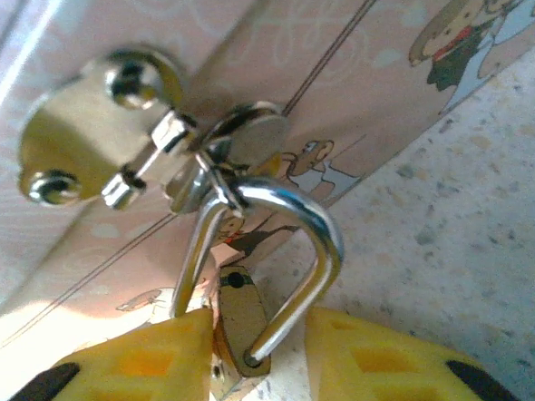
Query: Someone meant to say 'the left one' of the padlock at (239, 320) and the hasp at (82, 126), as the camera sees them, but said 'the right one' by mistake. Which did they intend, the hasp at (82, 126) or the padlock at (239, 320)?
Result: The hasp
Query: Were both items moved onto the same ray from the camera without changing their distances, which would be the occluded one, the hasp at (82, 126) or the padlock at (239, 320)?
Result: The padlock
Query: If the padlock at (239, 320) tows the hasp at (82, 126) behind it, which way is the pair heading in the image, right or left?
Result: Right
